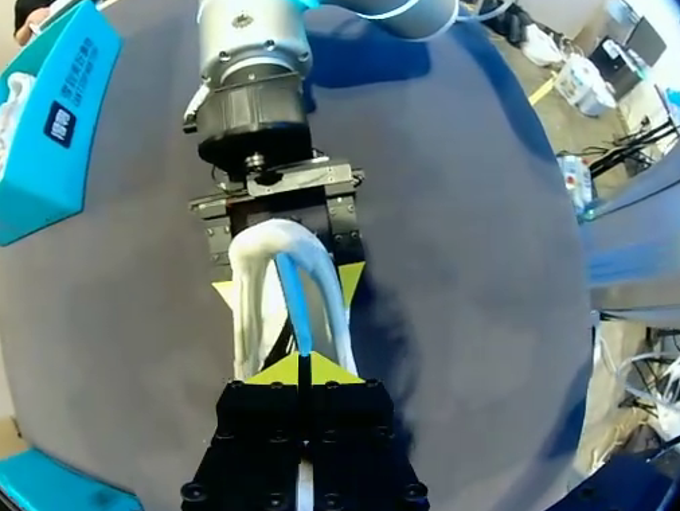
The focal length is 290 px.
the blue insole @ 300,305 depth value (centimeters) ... 12.1
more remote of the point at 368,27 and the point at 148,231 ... point at 368,27
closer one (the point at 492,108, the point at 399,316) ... point at 399,316
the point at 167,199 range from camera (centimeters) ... 26.2
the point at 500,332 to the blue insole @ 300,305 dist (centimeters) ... 24.0
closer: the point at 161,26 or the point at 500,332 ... point at 500,332
